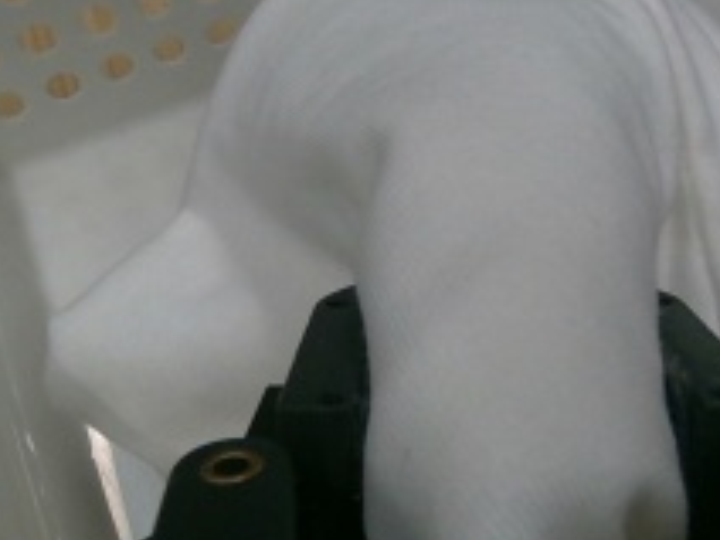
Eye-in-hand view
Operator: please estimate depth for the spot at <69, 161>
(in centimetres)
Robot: 22.3 centimetres
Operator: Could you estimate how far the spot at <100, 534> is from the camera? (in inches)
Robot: 6.6 inches
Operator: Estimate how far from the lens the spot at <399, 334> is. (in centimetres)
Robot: 7.1 centimetres
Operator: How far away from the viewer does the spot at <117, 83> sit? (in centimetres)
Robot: 21.6 centimetres
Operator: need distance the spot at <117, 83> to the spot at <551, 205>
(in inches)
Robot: 6.8 inches
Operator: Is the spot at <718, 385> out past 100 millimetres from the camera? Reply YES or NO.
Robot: NO
